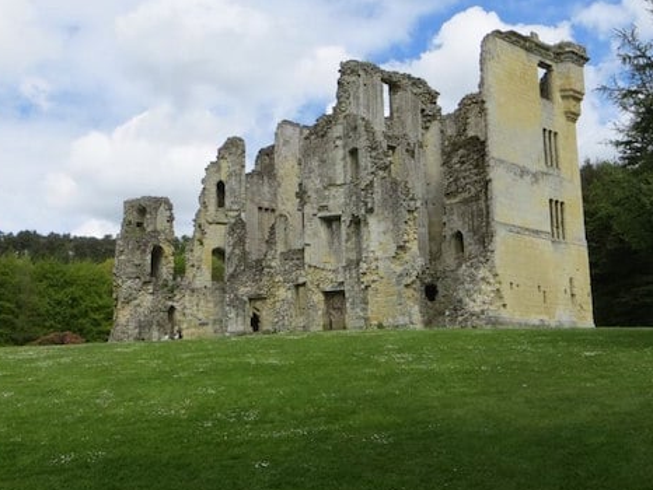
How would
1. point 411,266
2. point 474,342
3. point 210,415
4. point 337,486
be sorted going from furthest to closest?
point 411,266, point 474,342, point 210,415, point 337,486

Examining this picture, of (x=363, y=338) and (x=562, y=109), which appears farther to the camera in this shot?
(x=562, y=109)

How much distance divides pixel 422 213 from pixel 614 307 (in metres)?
15.0

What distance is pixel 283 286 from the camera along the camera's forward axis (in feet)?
160

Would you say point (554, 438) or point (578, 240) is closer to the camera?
point (554, 438)

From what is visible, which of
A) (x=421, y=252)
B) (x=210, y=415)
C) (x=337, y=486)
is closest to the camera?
(x=337, y=486)

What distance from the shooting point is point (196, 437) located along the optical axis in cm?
1407

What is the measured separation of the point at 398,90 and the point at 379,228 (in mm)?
11956

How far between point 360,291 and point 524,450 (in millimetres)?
31806

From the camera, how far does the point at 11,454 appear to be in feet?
45.1

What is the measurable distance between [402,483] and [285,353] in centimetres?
1220

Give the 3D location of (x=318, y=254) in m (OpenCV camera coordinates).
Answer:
(-0.42, 0.49, 47.66)

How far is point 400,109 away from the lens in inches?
2069

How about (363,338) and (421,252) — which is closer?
(363,338)

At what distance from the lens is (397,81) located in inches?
2052

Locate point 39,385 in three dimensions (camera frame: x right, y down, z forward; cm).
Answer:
(-645, 317, 1986)

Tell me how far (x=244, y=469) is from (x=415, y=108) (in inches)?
1681

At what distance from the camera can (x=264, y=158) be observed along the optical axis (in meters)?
62.2

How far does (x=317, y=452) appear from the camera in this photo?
13033 mm

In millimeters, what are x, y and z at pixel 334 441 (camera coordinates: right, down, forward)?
(119, 3026, 13546)

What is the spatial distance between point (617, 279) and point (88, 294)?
46.5 metres

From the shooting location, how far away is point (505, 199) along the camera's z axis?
45.2m

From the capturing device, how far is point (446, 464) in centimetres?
1235
